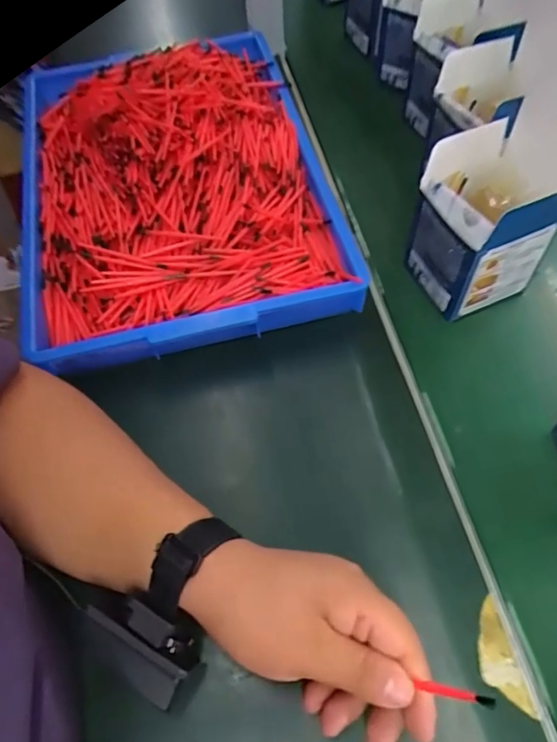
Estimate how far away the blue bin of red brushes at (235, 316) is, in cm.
51.5
